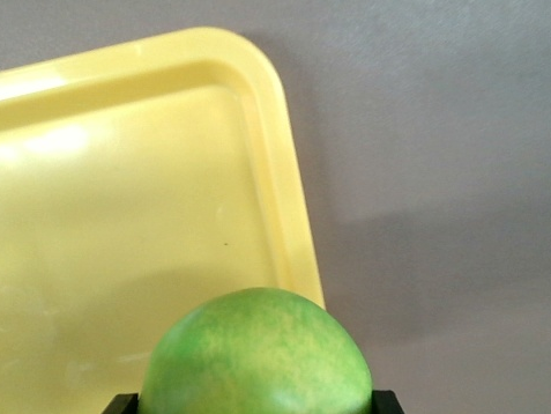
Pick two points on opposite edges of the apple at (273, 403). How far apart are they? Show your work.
Physical size ≈ 7.3 cm
Edges: (139, 403), (371, 403)
Size in pixels = 371 − 139 = 232 px
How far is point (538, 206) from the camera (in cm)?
25.6
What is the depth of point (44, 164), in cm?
24.4
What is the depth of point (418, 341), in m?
0.284
